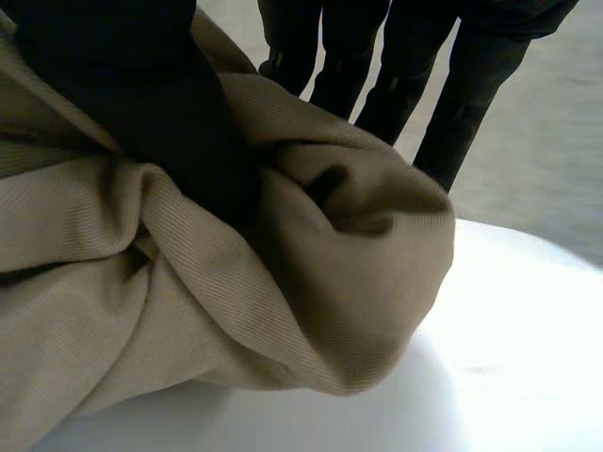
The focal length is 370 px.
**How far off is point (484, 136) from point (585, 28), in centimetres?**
17.2

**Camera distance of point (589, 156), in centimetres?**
51.8

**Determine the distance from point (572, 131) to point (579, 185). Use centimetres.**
7.9

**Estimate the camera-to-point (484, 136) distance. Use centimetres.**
52.3

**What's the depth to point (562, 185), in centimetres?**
53.2

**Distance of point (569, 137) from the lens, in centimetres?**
51.2

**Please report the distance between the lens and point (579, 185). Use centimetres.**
53.0

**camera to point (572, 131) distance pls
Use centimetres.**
51.0

